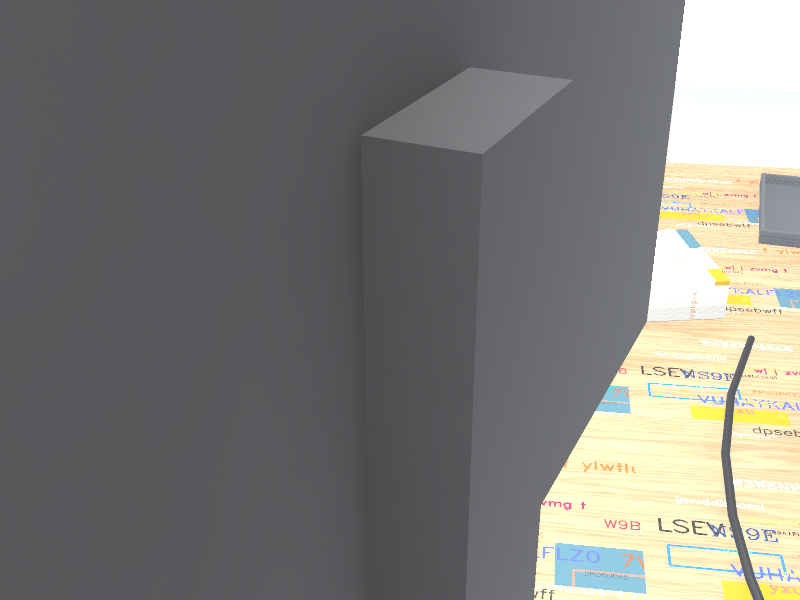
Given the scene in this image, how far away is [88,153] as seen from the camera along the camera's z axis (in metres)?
0.139

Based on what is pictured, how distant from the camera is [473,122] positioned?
212 millimetres

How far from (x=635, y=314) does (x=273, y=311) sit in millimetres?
347

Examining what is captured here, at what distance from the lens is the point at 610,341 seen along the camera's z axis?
46.9 cm

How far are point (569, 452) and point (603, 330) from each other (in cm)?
5.4

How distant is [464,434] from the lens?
0.225 meters

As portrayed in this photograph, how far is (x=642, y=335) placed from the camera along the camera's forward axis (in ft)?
2.332

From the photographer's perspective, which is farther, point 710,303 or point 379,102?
point 710,303

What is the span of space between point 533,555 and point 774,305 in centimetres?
50.9

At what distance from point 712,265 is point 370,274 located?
56.5cm

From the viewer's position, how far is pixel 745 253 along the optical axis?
0.827 meters

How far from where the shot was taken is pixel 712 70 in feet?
11.359

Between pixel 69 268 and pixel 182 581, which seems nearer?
pixel 69 268

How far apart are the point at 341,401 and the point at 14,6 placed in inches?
4.76

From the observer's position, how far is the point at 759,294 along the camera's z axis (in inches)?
30.10

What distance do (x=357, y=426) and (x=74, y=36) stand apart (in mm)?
124

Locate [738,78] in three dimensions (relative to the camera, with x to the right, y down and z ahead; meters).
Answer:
(1.096, -0.717, 3.462)

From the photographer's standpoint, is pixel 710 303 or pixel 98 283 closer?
pixel 98 283

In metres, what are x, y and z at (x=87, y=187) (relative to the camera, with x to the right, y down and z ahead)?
(-0.041, -0.015, 0.140)

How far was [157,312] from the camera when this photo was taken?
0.159m

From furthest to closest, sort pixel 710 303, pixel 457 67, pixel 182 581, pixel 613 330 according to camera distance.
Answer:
pixel 710 303, pixel 613 330, pixel 457 67, pixel 182 581

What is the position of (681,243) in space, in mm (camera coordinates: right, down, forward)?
(203, -41, 770)

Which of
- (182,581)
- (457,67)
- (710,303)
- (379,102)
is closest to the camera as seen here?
(182,581)
